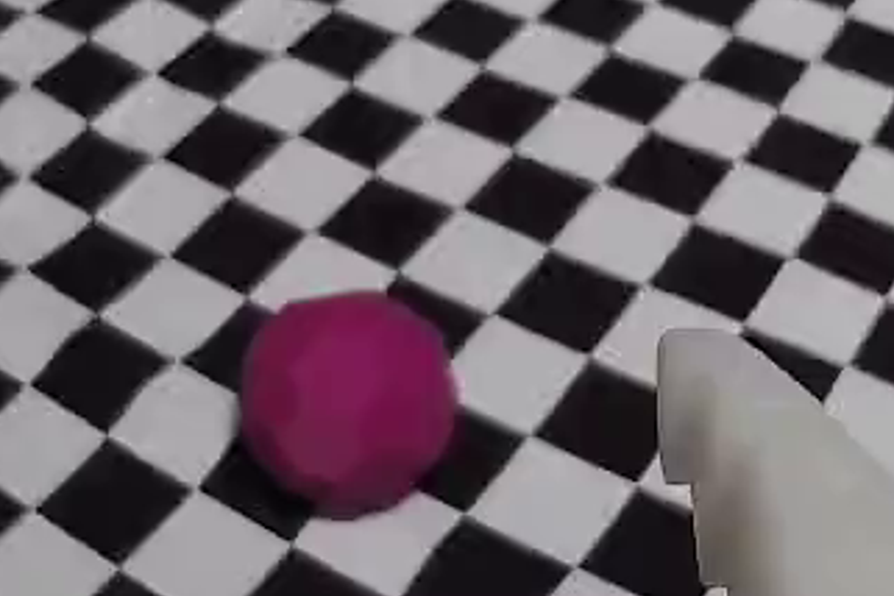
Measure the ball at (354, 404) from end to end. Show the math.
Real size ≈ 3.4 cm
Endpoints: (259, 325), (430, 467)
Size in the image = sqrt((430 - 259)^2 + (467 - 325)^2) = 222 px
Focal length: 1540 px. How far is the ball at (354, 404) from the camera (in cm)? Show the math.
Distance = focal length * real size / size in the image = 1540 * 3.4 / 222 = 23.6 cm
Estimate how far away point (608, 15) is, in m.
0.34
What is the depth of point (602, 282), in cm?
27.9
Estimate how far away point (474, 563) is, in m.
0.23
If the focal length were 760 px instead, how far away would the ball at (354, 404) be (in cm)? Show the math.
Distance = focal length * real size / size in the image = 760 * 3.4 / 222 = 11.6 cm
